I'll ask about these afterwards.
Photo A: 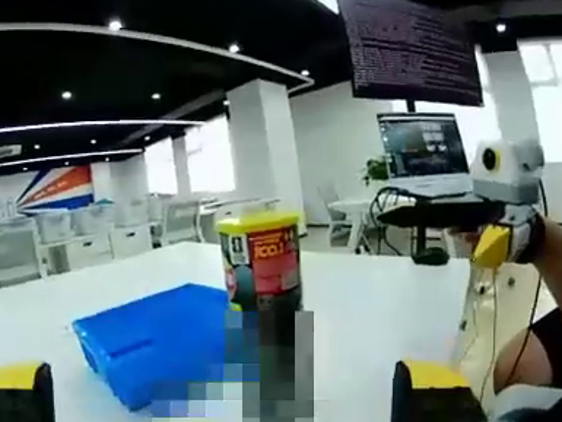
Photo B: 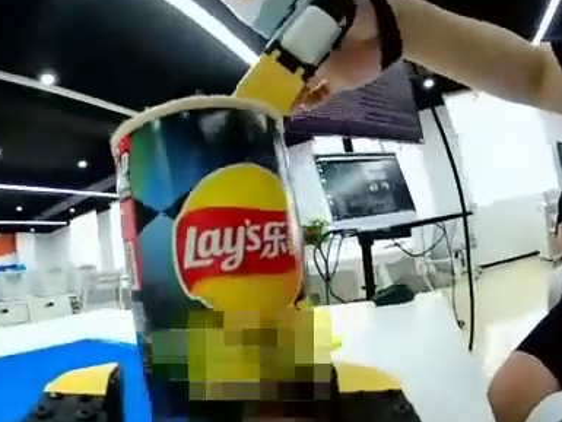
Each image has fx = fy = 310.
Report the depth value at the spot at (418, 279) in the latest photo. The picture puts the spot at (418, 279) in the latest photo at a depth of 2.119 m.
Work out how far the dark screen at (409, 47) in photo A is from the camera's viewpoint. Along the camera's viewing axis, the dark screen at (409, 47) in photo A is 0.831 m out.
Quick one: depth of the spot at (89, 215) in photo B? Measured from the camera, the spot at (89, 215) in photo B is 5.300 m away.
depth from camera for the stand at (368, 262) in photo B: The stand at (368, 262) in photo B has a depth from the camera of 0.893 m.
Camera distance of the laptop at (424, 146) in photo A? The laptop at (424, 146) in photo A has a depth from the camera of 0.945 m.
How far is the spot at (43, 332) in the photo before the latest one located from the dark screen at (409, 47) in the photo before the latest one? The spot at (43, 332) in the photo before the latest one and the dark screen at (409, 47) in the photo before the latest one sit about 1.244 m from each other.
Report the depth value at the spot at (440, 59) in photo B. The estimated depth of the spot at (440, 59) in photo B from the camera is 0.232 m.
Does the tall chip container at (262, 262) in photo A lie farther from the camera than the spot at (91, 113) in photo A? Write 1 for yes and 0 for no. 0
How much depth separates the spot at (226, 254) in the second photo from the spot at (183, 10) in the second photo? From the viewpoint, the spot at (183, 10) in the second photo is farther than the spot at (226, 254) in the second photo by approximately 1.634 m.
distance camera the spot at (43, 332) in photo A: From where the picture was taken, the spot at (43, 332) in photo A is about 0.437 m away.
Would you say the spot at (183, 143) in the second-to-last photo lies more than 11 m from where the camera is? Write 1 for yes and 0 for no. 0
